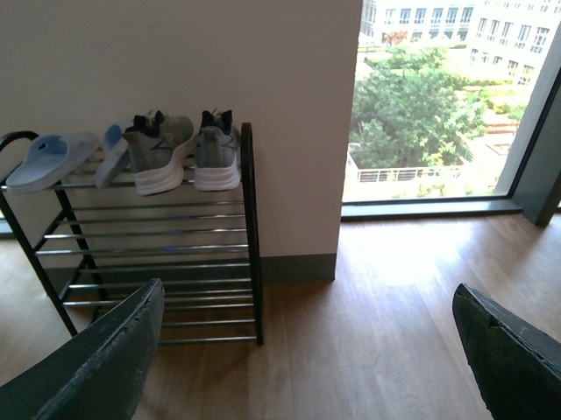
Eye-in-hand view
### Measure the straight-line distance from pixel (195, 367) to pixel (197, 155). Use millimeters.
542

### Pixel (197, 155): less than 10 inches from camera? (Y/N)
N

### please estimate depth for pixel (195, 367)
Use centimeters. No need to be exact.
86

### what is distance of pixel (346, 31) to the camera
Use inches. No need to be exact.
26

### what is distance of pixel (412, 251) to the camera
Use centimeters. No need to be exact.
125

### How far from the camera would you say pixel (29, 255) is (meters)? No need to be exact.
0.69

